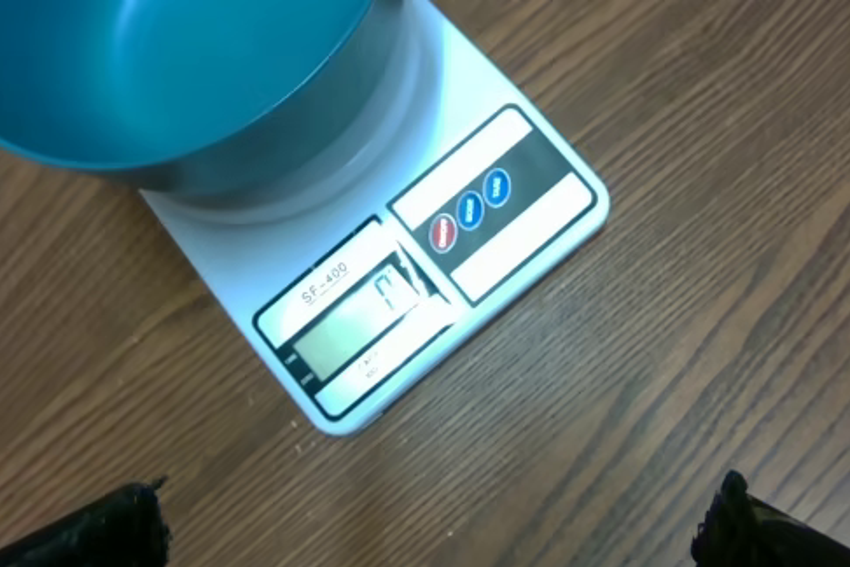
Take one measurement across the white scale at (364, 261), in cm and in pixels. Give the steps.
Actual span ~ 15.1 cm
Edges: (236, 322), (530, 102)
Span in the image = sqrt((530 - 236)**2 + (322 - 102)**2) = 367 px
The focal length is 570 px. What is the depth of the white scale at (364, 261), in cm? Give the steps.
Distance = focal length * actual span / span in the image = 570 * 15.1 / 367 = 23.5 cm
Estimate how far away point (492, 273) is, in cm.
22.8
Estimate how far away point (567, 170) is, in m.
0.229
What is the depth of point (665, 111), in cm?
24.7
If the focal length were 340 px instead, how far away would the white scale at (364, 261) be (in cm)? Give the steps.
Distance = focal length * actual span / span in the image = 340 * 15.1 / 367 = 14.0 cm
